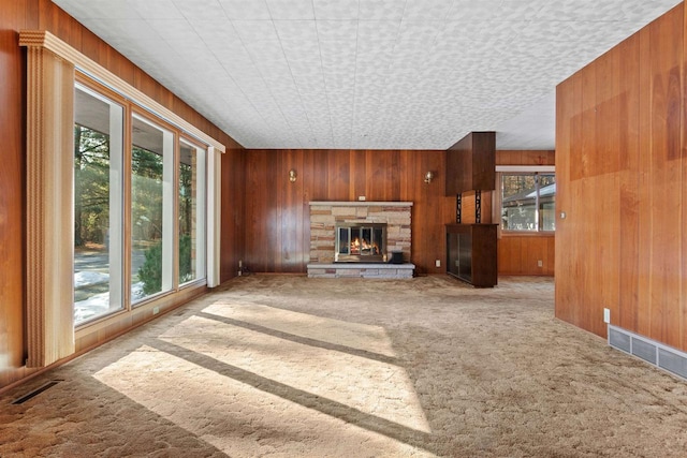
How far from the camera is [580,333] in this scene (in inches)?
134

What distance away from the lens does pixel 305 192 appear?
7.47 meters

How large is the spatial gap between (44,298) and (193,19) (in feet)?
7.68

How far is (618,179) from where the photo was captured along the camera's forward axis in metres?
3.07

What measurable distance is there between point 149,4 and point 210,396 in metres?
2.80

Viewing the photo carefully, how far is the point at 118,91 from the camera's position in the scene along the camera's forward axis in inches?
128

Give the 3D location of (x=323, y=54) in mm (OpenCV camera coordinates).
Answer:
(-191, -1685, 3342)

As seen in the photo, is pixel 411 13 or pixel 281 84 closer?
pixel 411 13

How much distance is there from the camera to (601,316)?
3.27 metres

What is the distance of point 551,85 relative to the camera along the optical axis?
4023 mm

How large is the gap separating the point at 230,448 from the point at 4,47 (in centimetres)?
278

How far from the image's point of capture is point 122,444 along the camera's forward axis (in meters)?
1.65

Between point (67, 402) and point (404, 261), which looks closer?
point (67, 402)

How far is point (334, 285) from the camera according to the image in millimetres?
6121

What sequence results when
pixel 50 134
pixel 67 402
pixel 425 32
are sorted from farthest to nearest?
pixel 425 32
pixel 50 134
pixel 67 402

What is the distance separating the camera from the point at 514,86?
4074 mm

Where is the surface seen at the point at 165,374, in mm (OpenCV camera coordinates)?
(-1241, 1020, 2424)

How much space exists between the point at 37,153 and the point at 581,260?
187 inches

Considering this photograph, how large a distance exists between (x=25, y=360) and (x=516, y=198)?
26.5 feet

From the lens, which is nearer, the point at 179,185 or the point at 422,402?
the point at 422,402

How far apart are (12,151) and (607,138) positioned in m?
4.71

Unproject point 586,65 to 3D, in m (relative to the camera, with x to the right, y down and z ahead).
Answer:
(2.45, -1.64, 3.49)

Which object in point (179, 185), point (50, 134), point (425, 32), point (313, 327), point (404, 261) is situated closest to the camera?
point (50, 134)
